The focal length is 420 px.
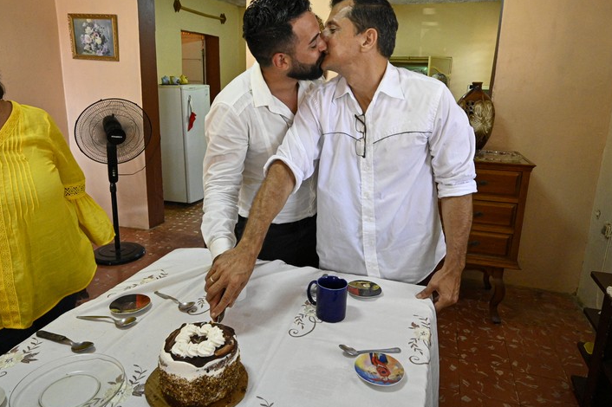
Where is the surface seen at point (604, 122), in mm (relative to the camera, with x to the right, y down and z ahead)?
(2065, -566, 2962)

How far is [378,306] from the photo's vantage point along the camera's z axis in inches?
50.5

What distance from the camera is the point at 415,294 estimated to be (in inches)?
53.4

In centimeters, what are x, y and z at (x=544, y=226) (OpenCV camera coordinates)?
(179, 17, 324)

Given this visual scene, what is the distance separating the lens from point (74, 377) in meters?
0.94

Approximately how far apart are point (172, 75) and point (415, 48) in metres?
4.59

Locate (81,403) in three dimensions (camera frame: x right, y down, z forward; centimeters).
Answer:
(-46, 40, 87)

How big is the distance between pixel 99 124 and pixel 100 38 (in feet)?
3.43

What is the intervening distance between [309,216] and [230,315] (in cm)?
74

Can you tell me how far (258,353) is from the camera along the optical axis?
3.44ft

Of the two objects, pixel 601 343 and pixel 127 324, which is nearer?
pixel 127 324

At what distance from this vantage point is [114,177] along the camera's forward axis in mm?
3560

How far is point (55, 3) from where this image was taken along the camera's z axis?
3875 millimetres

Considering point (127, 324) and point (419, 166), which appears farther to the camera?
point (419, 166)

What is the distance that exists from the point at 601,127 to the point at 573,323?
4.44 ft

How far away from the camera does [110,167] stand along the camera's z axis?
3.51 metres

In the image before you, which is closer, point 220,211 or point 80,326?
point 80,326

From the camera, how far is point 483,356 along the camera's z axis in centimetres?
255

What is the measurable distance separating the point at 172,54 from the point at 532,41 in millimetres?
4398

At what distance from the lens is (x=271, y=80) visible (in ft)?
5.48

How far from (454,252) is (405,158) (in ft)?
1.19

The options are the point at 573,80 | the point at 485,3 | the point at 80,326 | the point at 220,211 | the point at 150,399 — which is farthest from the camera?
the point at 485,3

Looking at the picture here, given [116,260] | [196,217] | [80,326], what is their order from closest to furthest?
[80,326]
[116,260]
[196,217]
